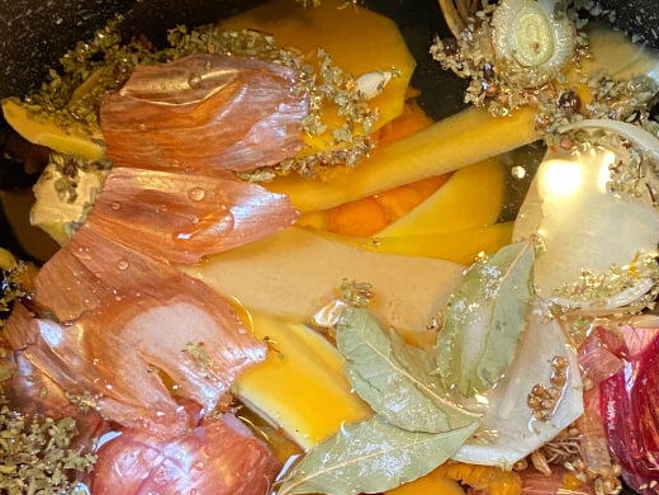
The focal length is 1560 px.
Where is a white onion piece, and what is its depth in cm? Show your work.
Position in the image: (515, 391)
Opposite edges: (488, 463), (562, 326)
Size in the image = sqrt((562 - 488)^2 + (463 - 326)^2) = 156 px
Physical size ≈ 3.6 cm
Depth = focal length * physical size / size in the image = 1560 * 3.6 / 156 = 36.0 cm
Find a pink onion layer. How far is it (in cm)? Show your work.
Position in the image: (129, 335)
Opposite edges: (18, 307), (261, 361)
Size in the image = sqrt((261 - 18)^2 + (361 - 307)^2) = 249 px
Physical size ≈ 5.5 cm
Depth = focal length * physical size / size in the image = 1560 * 5.5 / 249 = 34.5 cm
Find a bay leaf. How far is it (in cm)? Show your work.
Position in the image: (370, 458)
Opposite edges: (279, 484), (469, 435)
Size in the image = sqrt((469 - 279)^2 + (484 - 435)^2) = 196 px
Physical size ≈ 4.3 cm
Depth = focal length * physical size / size in the image = 1560 * 4.3 / 196 = 34.2 cm
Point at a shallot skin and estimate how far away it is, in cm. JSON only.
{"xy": [181, 491], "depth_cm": 34.6}
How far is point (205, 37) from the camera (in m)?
0.36
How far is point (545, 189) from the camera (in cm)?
36.3
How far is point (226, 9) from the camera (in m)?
0.36
